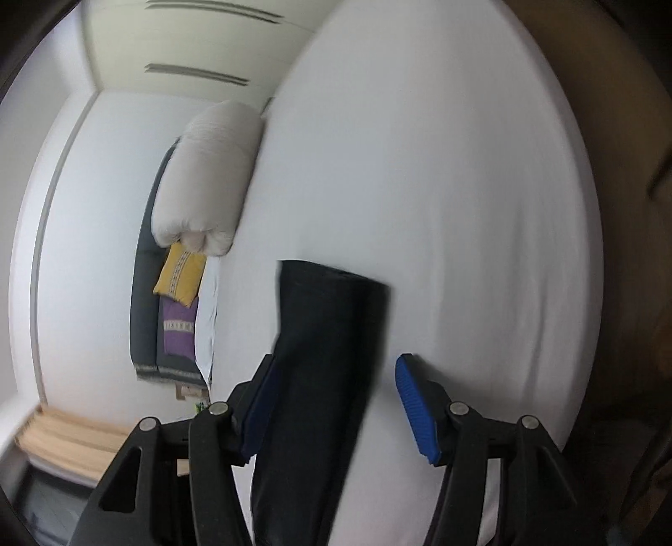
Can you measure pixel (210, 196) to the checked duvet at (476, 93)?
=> not visible
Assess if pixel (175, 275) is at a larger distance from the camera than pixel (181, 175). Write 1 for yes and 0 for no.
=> 1
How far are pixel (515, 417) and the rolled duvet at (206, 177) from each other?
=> 76 centimetres
